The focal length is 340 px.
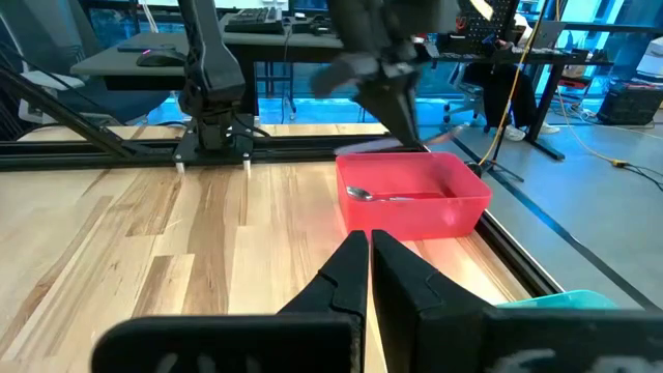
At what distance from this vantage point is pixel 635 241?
1.858 metres

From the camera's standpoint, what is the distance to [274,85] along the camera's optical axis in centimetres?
327.1

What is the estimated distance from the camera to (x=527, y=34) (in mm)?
2309

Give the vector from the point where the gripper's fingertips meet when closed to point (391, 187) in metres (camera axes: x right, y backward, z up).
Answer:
(0.072, -0.410, 0.018)

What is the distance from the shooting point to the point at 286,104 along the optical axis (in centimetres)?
323.6

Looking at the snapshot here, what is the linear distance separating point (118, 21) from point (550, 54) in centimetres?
328.5

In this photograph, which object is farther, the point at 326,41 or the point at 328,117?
the point at 328,117

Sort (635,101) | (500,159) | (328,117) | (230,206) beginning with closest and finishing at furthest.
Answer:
(230,206), (500,159), (328,117), (635,101)

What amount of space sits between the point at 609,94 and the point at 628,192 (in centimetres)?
167.1

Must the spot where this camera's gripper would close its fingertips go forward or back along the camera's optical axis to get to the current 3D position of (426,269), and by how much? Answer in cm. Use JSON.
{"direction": "back", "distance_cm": 3.4}

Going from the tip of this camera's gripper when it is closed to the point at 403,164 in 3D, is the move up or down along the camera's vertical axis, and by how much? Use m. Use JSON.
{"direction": "up", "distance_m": 0.052}

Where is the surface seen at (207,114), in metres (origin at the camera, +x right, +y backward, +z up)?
(-0.204, -0.526, 0.113)

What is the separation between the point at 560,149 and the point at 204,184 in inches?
126.73

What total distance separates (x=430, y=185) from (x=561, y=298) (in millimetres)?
271

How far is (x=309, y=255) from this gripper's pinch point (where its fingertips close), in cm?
30.0

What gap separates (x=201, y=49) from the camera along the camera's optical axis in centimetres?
47.4

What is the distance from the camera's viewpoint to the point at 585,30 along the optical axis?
3597 millimetres

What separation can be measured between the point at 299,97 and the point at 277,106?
27.9 centimetres

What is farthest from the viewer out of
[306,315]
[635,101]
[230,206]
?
[635,101]

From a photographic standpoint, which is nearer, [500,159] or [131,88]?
[131,88]

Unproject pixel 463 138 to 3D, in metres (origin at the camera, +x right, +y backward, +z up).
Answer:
(1.122, -2.996, 0.430)

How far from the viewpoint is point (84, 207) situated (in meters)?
0.449

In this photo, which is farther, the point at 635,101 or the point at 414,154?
the point at 635,101

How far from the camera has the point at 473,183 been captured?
0.448 metres

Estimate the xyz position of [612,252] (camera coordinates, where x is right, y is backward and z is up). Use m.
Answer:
(1.462, -1.769, -0.350)

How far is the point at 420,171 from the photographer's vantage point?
1.695ft

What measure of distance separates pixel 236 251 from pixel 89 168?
330 millimetres
